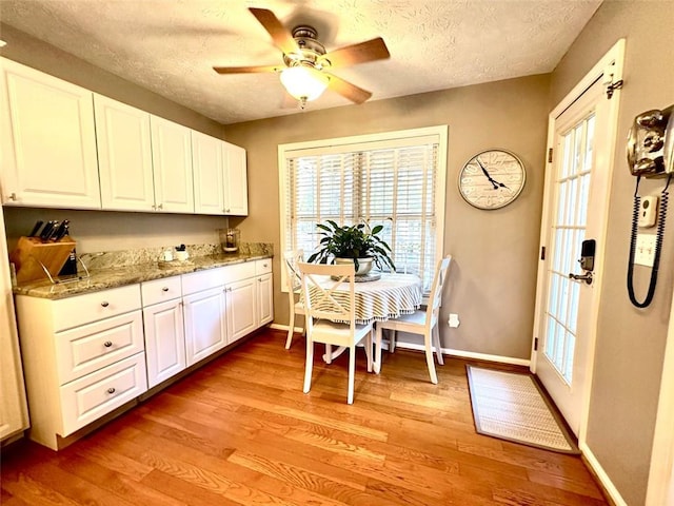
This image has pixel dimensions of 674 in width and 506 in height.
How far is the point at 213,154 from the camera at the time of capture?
2.83 m

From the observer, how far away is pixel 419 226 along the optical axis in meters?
2.71

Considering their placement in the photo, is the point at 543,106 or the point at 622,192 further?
the point at 543,106

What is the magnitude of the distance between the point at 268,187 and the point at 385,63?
1763 millimetres

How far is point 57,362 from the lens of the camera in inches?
57.9

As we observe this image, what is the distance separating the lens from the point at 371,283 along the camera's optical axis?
2357 millimetres

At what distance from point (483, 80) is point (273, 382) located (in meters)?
3.06

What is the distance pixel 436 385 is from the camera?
220 centimetres

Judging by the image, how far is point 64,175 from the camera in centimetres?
172

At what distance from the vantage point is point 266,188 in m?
3.25

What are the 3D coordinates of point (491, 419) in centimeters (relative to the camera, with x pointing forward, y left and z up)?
(182, -101, -108)

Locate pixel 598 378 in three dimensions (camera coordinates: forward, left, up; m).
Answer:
(1.42, -1.33, -0.64)

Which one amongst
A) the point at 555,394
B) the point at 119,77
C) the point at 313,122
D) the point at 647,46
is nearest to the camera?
the point at 647,46

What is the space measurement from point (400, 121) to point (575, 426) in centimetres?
260

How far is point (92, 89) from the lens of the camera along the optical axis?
2.10m

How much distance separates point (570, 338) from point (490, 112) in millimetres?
1871

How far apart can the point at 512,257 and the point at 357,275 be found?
1.36 meters

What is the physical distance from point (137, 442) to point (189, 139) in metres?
2.34

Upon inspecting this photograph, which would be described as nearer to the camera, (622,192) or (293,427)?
(622,192)

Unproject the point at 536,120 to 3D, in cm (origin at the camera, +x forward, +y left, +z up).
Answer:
(229, -164, 108)

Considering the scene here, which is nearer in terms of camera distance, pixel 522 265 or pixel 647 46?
pixel 647 46

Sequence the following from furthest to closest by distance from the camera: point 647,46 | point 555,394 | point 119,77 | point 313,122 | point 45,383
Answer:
point 313,122, point 119,77, point 555,394, point 45,383, point 647,46

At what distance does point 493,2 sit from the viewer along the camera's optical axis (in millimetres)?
1515
